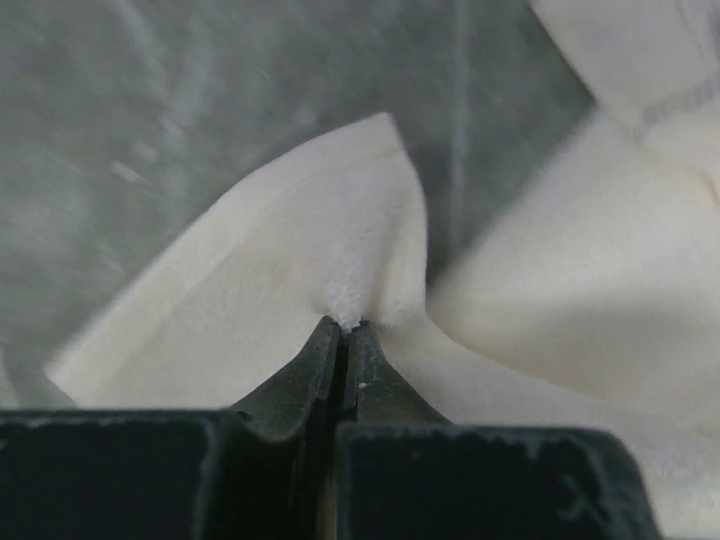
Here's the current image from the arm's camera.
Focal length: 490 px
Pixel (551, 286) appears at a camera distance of 181 mm.
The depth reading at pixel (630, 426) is 174 mm.
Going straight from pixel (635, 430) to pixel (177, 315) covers 174 mm.
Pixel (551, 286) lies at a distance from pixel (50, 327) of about 188 mm.
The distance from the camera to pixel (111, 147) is 181 mm.
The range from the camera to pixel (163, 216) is 181 mm.
